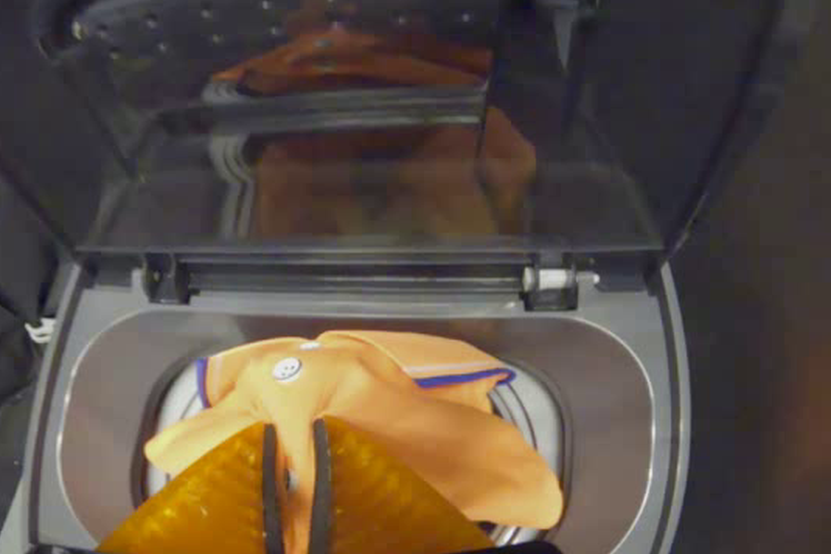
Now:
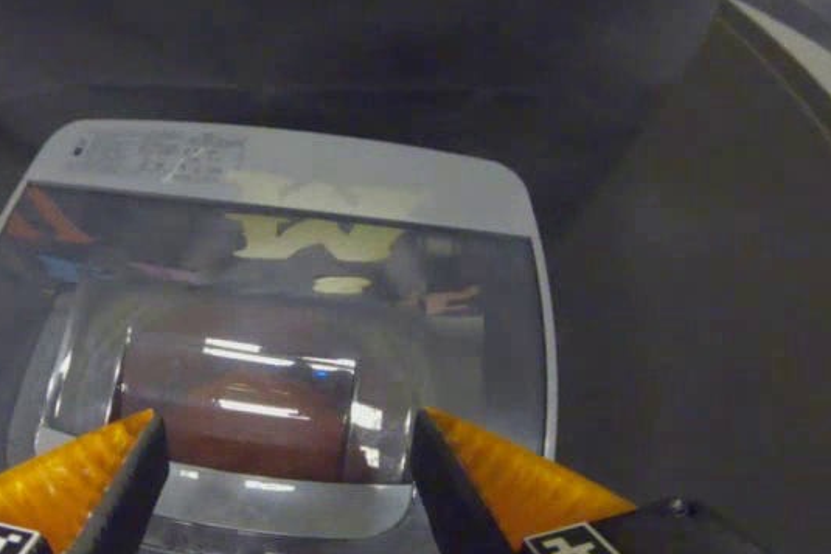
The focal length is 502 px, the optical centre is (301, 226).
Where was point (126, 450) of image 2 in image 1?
moved
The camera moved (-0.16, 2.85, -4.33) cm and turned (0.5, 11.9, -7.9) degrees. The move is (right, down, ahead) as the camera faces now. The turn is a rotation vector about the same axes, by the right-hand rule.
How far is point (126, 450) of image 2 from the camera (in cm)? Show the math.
Match in image 1: it moved, so can't triangulate
Depth by eye ≈ 12.3 cm
